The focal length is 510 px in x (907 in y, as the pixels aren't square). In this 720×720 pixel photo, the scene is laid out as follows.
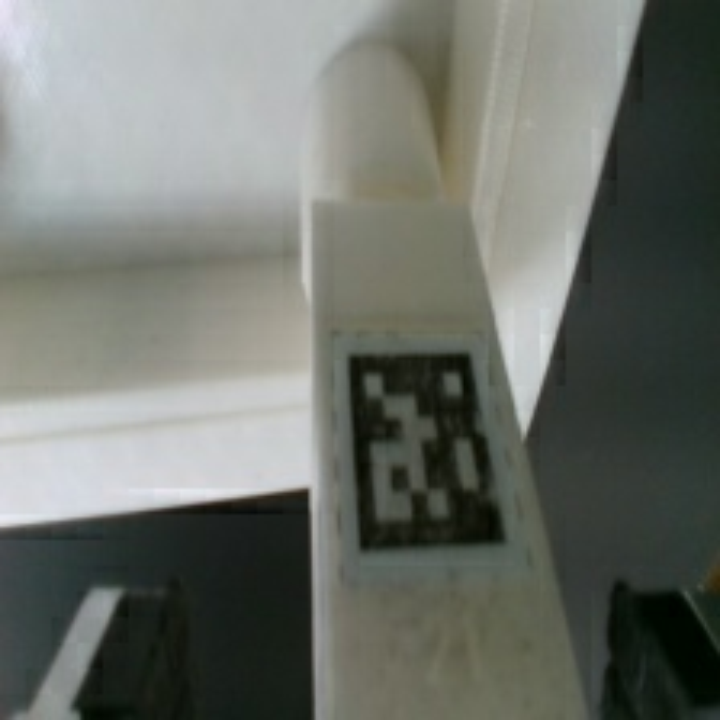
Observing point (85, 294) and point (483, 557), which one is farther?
point (85, 294)

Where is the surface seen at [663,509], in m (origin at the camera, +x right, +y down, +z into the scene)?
(0.136, 0.040, 0.233)

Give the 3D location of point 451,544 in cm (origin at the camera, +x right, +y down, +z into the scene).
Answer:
(1.2, 1.4, 6.9)

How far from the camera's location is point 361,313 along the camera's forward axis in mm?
85

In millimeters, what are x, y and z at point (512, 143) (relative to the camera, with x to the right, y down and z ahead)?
(30, -24, 102)

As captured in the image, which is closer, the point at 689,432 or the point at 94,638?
the point at 94,638

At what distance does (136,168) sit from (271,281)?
0.118 feet

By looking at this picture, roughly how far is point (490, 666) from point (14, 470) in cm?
12.2

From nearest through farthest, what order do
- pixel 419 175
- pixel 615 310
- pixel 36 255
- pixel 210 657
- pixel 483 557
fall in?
pixel 483 557
pixel 419 175
pixel 36 255
pixel 615 310
pixel 210 657

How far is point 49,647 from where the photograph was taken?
0.226m

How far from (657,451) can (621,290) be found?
0.223 ft

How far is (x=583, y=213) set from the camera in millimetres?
112

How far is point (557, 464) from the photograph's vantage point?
0.206 meters

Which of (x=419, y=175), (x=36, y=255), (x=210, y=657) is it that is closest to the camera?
(x=419, y=175)

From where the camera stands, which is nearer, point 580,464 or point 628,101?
point 628,101

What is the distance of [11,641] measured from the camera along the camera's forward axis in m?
0.219

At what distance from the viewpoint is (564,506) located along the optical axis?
0.221 meters

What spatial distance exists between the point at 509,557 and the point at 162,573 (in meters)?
0.178

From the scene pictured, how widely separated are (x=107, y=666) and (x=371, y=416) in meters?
0.042

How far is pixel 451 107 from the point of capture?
119mm

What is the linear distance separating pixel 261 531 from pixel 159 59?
4.74 inches

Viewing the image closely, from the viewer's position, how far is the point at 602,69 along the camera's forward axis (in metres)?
0.097

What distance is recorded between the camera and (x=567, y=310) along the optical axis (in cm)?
16.6
